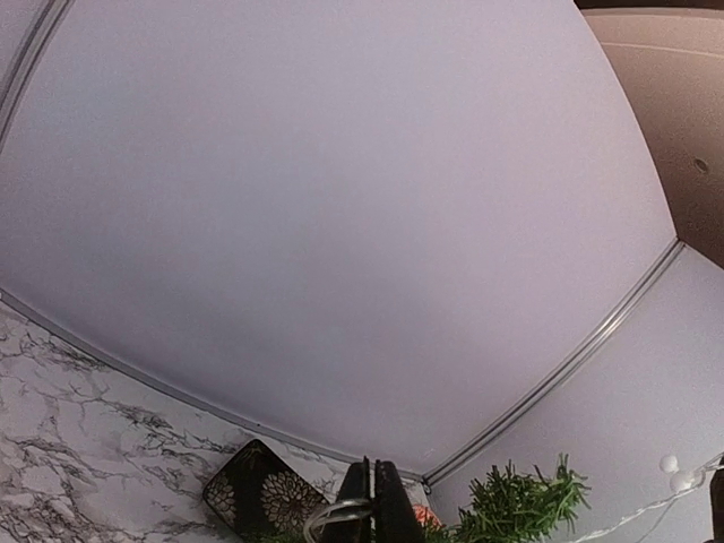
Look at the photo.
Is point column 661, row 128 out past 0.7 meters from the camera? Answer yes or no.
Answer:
Yes
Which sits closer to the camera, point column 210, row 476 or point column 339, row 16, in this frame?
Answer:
Point column 339, row 16
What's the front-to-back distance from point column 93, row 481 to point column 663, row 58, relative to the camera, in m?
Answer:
0.918 meters
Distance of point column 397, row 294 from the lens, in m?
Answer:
0.638 meters
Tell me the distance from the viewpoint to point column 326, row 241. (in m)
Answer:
0.559 meters
